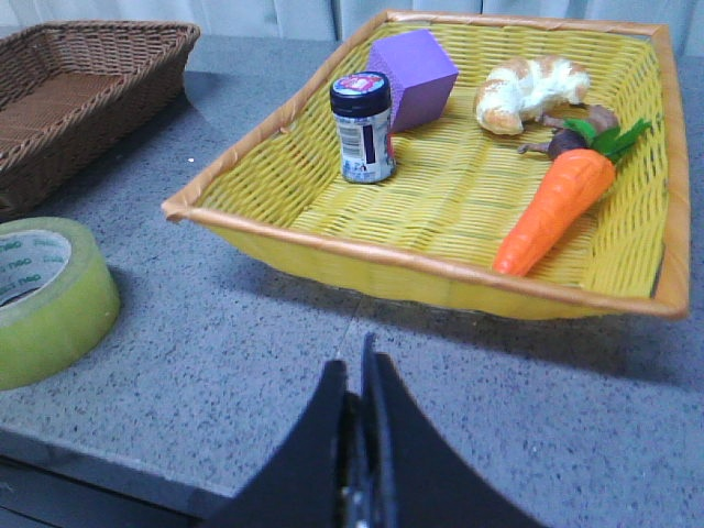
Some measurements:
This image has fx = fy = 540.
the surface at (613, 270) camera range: 12.5 in
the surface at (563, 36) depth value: 21.2 in
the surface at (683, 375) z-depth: 11.8 in
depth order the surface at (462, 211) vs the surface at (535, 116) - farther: the surface at (535, 116)
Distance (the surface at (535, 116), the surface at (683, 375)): 10.8 in
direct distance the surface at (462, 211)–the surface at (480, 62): 9.2 in
